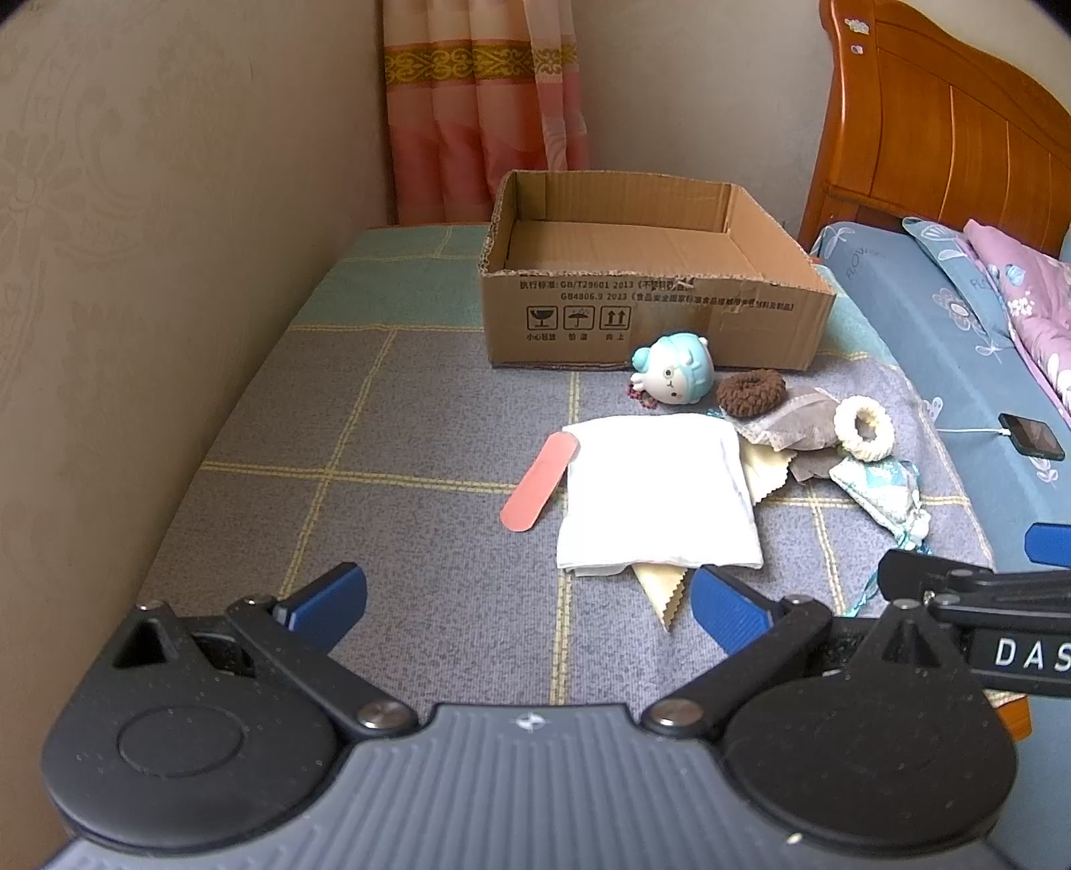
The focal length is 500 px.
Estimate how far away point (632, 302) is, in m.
0.308
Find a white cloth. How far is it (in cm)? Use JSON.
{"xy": [656, 487], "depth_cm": 25.5}
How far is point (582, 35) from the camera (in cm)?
80.5
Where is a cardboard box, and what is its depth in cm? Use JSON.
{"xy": [734, 285], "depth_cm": 29.3}
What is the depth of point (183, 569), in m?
0.241
